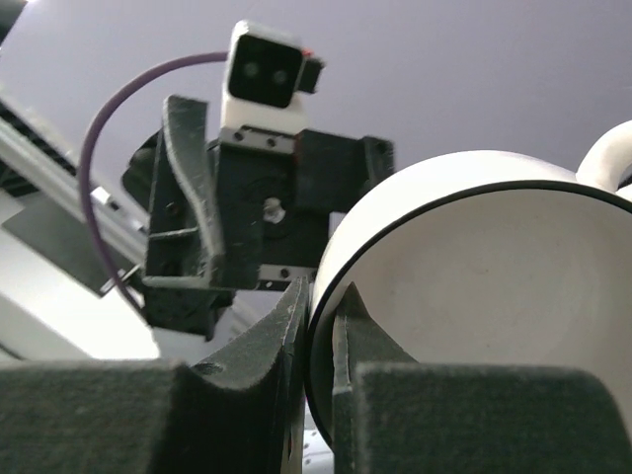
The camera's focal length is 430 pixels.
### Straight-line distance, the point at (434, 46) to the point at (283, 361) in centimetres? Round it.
Around 58 cm

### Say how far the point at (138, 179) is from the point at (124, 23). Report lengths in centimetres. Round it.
Around 43 cm

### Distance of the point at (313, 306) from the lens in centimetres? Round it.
Around 12 cm

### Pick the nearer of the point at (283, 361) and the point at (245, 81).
The point at (283, 361)

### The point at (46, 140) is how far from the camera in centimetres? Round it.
Around 71 cm

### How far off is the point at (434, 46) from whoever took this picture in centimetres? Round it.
Around 56 cm

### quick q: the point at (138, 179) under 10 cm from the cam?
No

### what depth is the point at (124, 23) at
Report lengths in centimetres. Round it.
Around 62 cm

